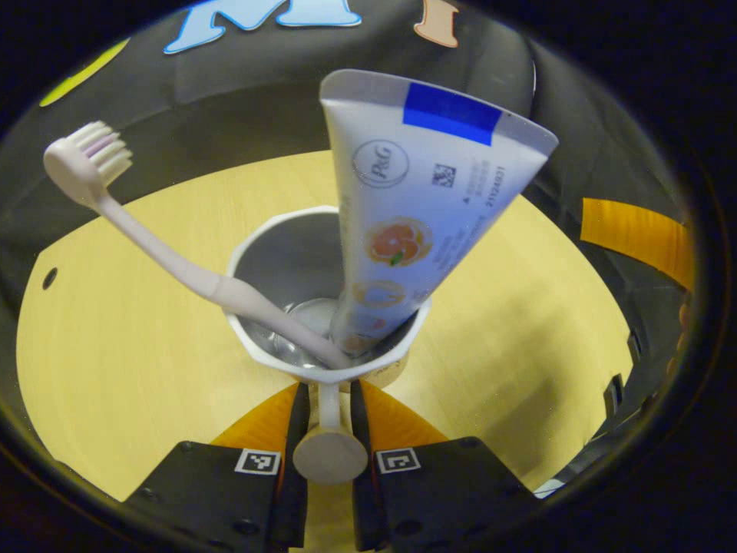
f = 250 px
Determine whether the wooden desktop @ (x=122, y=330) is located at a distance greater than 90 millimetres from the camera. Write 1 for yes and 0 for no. 1
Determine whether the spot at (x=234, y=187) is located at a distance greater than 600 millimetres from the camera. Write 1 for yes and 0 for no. 0
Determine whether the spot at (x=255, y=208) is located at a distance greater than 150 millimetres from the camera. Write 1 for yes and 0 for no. 1
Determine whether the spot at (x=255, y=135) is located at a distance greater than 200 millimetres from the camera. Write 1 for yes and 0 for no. 1
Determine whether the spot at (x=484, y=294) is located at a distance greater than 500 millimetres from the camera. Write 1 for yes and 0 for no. 0
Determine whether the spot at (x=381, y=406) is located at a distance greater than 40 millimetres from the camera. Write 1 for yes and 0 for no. 1
